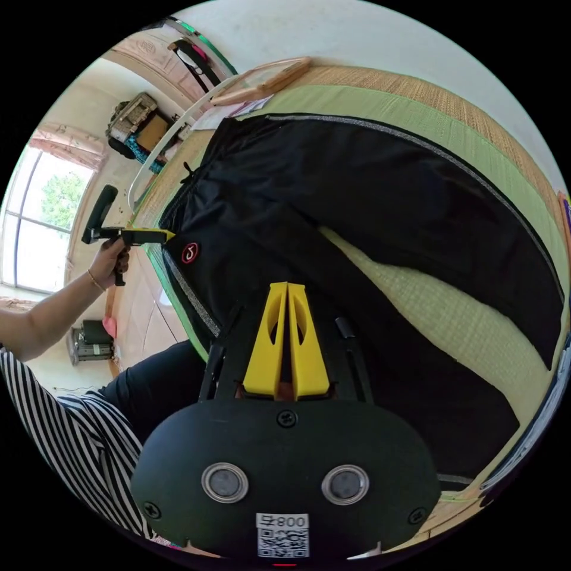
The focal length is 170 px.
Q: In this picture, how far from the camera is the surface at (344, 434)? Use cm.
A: I'd estimate 3.9 cm.
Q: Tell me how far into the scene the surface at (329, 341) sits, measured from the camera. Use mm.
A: Approximately 78 mm.
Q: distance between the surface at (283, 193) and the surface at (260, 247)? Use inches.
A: Looks like 3.3 in.
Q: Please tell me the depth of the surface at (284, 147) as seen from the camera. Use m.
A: Depth: 0.224 m.
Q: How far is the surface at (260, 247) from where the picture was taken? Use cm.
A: 19.7 cm.
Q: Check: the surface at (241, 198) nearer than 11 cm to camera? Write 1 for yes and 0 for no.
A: 0
